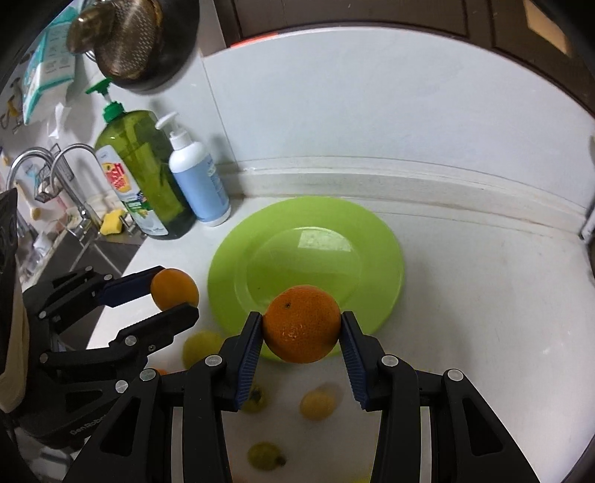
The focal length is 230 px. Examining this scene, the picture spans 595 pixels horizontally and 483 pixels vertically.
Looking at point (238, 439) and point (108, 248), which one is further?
point (108, 248)

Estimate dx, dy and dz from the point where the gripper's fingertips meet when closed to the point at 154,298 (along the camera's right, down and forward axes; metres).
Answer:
(-0.100, -0.007, 0.002)

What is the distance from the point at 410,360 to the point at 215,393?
0.18 meters

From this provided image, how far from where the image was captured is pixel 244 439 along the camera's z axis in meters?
0.15

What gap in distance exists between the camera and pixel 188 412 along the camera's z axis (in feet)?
0.16

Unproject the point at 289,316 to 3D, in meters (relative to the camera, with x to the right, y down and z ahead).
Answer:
(-0.005, 0.029, 0.106)

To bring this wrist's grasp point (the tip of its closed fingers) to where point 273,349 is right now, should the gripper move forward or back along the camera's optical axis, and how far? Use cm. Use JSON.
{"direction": "back", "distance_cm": 2.0}

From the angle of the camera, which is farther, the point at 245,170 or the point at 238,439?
the point at 245,170

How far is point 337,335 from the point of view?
10.9 cm

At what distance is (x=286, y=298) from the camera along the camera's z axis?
0.374 ft

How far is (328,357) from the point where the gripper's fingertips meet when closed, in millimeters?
94

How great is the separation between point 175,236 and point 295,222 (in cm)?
20.4

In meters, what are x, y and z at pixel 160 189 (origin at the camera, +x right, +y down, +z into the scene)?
(-0.206, -0.098, 0.282)

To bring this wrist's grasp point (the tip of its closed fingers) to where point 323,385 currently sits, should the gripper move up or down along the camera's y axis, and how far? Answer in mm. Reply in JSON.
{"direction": "down", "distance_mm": 80}

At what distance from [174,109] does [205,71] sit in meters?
0.09

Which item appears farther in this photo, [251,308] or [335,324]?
[251,308]

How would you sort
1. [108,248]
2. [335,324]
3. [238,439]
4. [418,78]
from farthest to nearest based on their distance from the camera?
1. [108,248]
2. [418,78]
3. [238,439]
4. [335,324]

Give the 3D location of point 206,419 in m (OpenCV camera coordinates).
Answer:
(-0.026, 0.046, 0.048)

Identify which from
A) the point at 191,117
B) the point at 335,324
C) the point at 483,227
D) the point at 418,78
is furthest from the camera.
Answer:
the point at 191,117

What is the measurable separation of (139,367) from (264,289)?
0.572 ft

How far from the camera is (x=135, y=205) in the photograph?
11.12 inches

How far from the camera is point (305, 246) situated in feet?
0.93

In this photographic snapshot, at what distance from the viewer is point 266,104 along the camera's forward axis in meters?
0.26

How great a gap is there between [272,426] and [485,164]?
1.370 ft

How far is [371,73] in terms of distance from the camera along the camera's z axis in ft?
0.65

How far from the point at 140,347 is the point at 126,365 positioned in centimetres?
1.3

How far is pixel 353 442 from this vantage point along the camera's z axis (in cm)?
14.3
